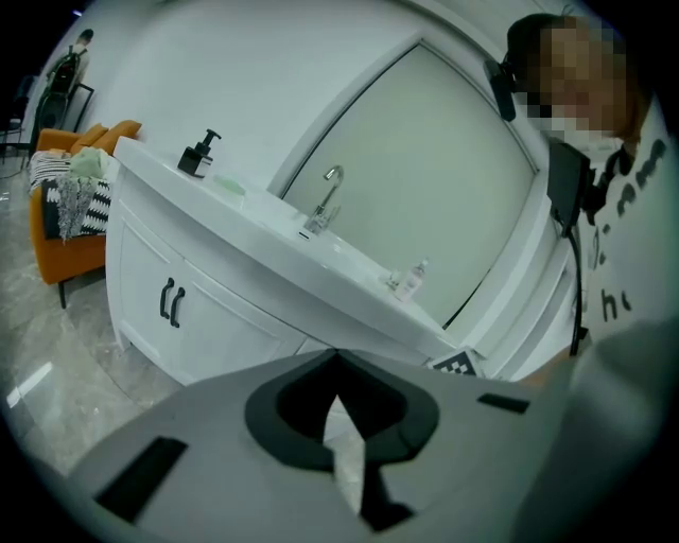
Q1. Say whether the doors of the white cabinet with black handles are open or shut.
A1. Shut

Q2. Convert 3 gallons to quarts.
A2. 12 quarts

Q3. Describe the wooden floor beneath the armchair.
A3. It's not wooden; it's glossy grey tile or stone.

Q4. Say how far the spot at (x=430, y=321) is from the faucet seen at (x=329, y=195).
A4. 58.6cm

Q5. is the spot at (x=196, y=211) behind the faucet seen at (x=329, y=195) depth-wise
(yes/no)
A5. no

Q6. Is the spot at (x=289, y=337) in excess of 20cm from the lens? (yes/no)
A6. yes

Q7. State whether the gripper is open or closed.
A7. Unclear from this view

Q8. Give me the depth of the spot at (x=430, y=321).
A8. 46.1cm

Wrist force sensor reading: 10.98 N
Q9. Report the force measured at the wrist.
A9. 10.98 N

